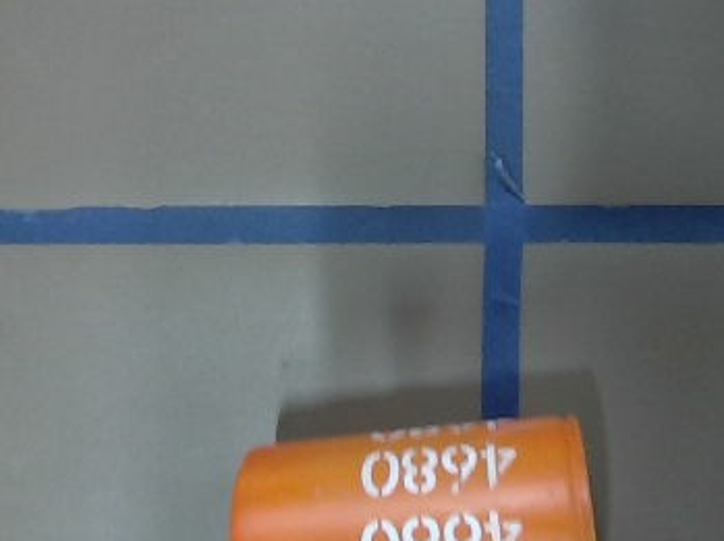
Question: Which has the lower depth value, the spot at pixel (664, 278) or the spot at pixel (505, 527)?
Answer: spot at pixel (505, 527)

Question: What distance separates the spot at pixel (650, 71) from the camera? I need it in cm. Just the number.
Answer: 24.3

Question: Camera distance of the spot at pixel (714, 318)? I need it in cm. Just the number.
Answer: 24.7

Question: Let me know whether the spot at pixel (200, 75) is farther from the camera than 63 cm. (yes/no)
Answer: No

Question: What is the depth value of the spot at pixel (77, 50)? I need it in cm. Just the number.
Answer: 26.3

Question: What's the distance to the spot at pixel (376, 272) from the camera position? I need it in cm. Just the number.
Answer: 25.6

